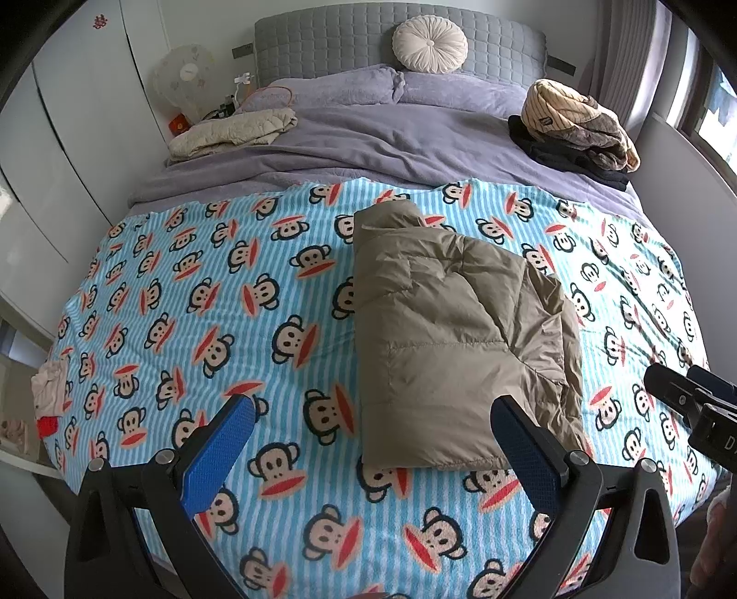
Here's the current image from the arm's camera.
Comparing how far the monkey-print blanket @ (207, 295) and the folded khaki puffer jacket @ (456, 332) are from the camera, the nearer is the folded khaki puffer jacket.
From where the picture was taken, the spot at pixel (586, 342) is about 0.391 meters away.
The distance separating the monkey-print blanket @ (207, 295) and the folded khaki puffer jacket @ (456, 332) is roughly 0.437 meters.
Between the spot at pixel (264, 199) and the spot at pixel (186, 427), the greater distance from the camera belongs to the spot at pixel (264, 199).
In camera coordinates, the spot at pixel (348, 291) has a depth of 0.466 meters.
